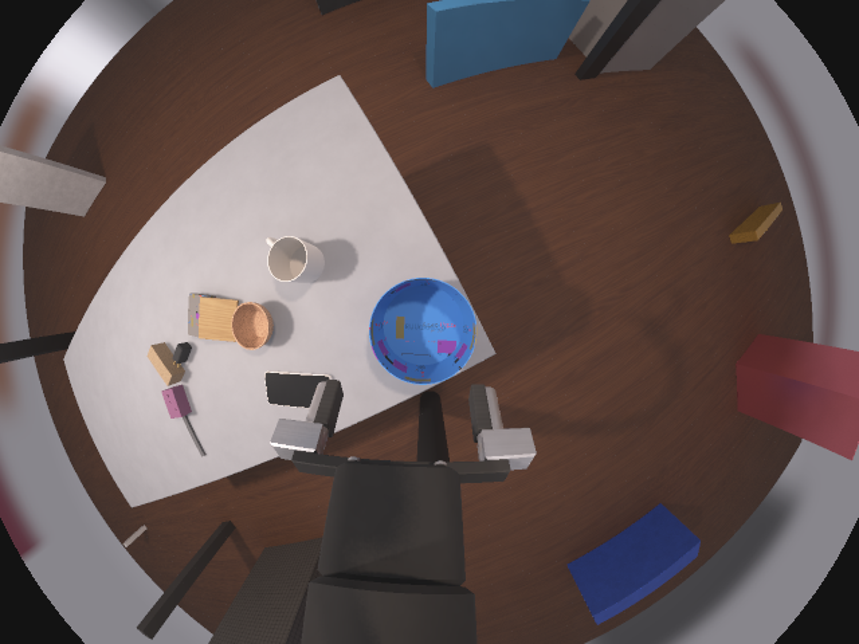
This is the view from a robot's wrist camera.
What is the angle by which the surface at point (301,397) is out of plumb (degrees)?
about 90°
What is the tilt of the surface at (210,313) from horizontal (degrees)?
about 23°
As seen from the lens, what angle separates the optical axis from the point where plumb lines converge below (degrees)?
about 5°
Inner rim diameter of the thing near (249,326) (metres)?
about 0.083 m
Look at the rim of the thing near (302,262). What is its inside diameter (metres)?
about 0.071 m
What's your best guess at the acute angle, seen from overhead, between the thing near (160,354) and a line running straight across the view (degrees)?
about 42°
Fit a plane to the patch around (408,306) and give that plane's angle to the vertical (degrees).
about 90°
